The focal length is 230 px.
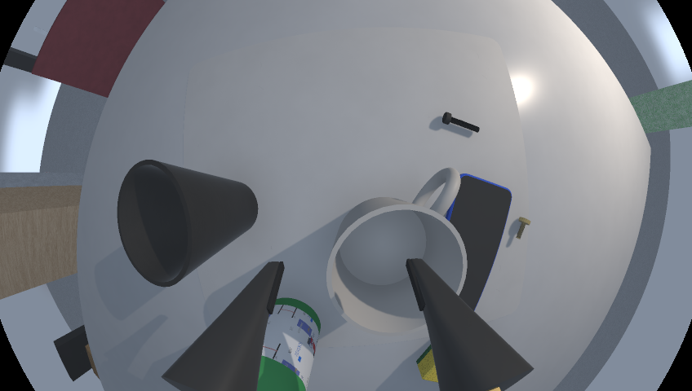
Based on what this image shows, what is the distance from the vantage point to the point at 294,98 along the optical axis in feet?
0.654

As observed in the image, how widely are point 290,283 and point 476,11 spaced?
38.5cm

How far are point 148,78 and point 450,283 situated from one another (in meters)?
0.414

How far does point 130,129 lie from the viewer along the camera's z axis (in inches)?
8.15

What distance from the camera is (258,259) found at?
20.7 centimetres

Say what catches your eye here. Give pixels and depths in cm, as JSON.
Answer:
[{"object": "phone", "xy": [479, 230], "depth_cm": 19.1}, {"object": "bolt", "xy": [459, 122], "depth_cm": 18.8}, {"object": "cup", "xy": [165, 219], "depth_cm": 13.8}, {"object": "bottle", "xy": [289, 346], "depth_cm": 13.9}, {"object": "mug", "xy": [383, 254], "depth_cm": 19.9}]

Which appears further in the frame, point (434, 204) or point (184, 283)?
point (184, 283)

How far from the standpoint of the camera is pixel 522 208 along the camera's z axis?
19.7 centimetres

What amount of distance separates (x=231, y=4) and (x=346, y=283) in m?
0.351

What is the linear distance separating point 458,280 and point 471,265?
0.087 m

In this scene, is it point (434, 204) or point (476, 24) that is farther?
point (476, 24)

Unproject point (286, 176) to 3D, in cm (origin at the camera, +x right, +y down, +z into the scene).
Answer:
(-5.5, -1.7, 20.3)

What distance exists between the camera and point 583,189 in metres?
0.192

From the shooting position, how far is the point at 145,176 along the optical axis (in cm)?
10.6

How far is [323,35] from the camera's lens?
0.195m

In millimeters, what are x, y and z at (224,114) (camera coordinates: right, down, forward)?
(-125, -83, 202)

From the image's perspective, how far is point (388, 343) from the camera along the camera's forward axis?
0.682 feet

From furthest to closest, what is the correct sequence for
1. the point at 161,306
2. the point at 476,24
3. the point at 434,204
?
the point at 161,306
the point at 476,24
the point at 434,204
